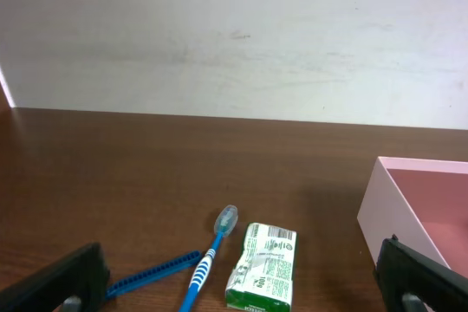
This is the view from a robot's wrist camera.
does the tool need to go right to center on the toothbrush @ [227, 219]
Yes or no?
no
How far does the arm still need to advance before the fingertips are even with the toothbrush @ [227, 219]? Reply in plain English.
Something like 18.6 cm.
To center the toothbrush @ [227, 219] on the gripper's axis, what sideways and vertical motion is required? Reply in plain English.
Move the gripper 1.8 cm to the left and 13.4 cm down.
